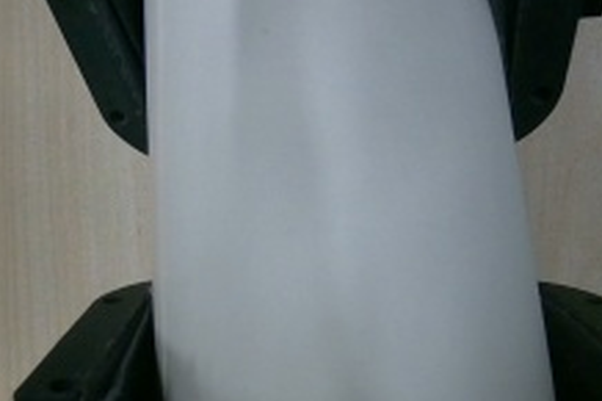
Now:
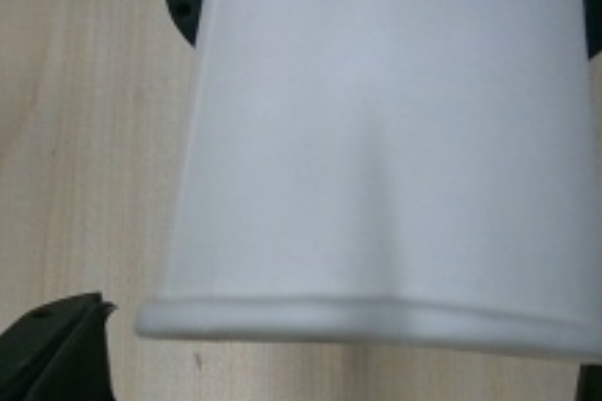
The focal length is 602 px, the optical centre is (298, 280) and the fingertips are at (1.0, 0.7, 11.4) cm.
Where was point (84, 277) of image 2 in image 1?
[33, 306]
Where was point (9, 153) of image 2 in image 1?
out of view
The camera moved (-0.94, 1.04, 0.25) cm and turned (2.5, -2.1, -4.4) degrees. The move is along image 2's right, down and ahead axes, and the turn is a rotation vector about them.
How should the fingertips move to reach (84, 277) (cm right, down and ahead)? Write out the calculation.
Same point in image 1: (33, 306)
Lens distortion: small
Corrected for the turn = (33, 306) rotated by (-2.5, 2.1, 4.4) degrees = (56, 312)
Parallax in y = 312 - 277 = 35 px
Pixels from centre = 312 - 280 = 32 px
Depth = (focal length * move down - pixels from centre * move ahead) / parallax = (602 * 1.04 - 32 * 0.25) / 35 = (626.08 - 8) / 35 = 618.08 / 35 = 17.7 cm
Right of the camera = (x - centre x) * depth / focal length = (84 - 298) * 17.7 / 602 = -6.3 cm
Down from the camera = (y - centre y) * depth / focal length = (277 - 280) * 17.7 / 602 = -0.1 cm
Offset = (right, down, depth) - fingertips = (-6.3, -0.1, 17.7) - (1.0, 0.7, 11.4) = (-7.3, -0.8, 6.3) cm
Would closing now pinch that exact spot? no
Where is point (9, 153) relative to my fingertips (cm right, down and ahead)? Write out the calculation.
Same point in image 1: out of view, so can't triangulate
Depth by eye ≈ 18.5 cm
Right of the camera = (x - centre x) * depth / focal length = (9 - 298) * 18.5 / 602 = -8.9 cm
Down from the camera = (y - centre y) * depth / focal length = (153 - 280) * 18.5 / 602 = -3.9 cm
Offset = (right, down, depth) - fingertips = (-8.9, -3.9, 18.5) - (1.0, 0.7, 11.4) = (-9.9, -4.6, 7.1) cm
Would closing now pinch that exact spot? no
